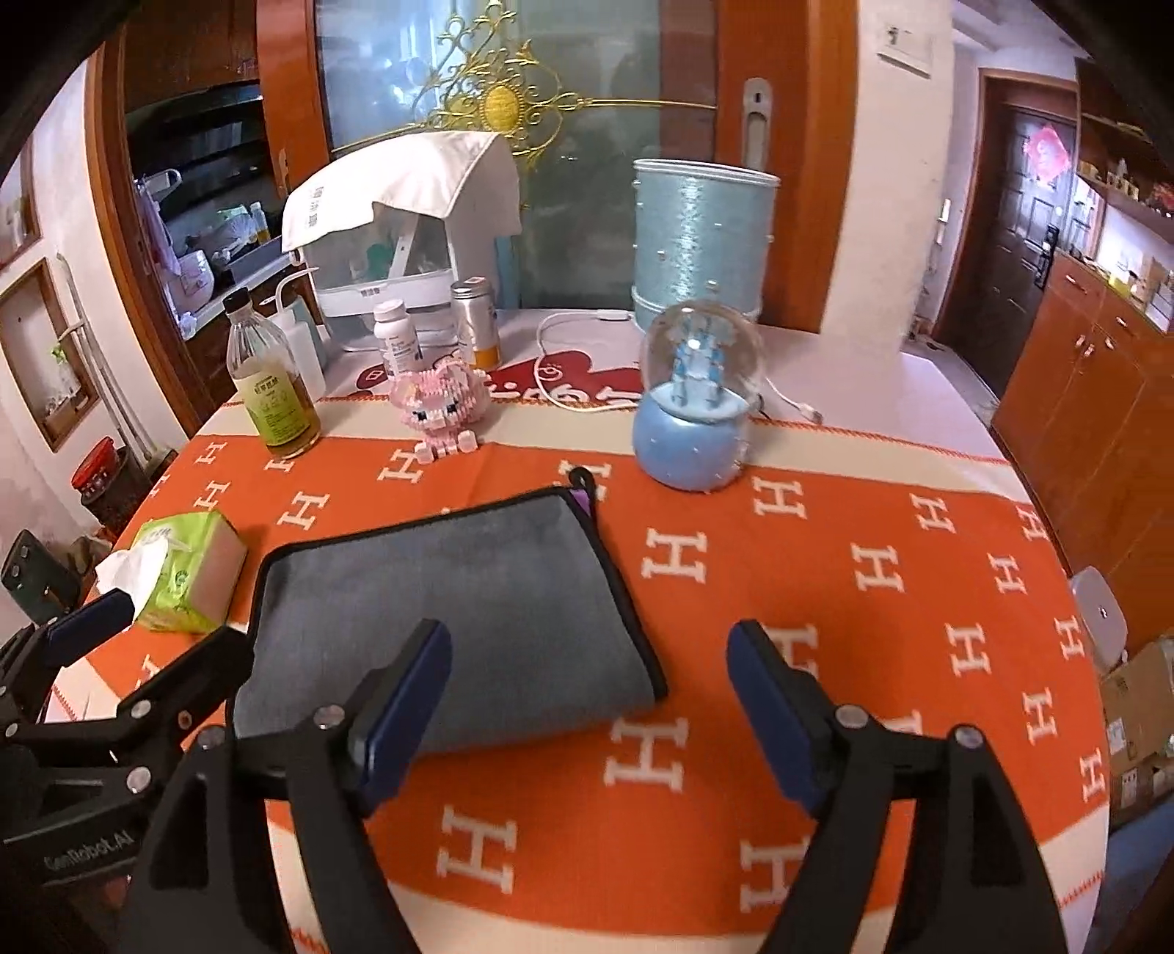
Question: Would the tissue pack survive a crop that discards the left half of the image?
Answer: No.

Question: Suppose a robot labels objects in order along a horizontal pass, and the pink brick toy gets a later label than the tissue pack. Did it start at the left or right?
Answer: Left.

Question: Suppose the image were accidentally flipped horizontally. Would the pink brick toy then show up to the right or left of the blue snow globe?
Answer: Right.

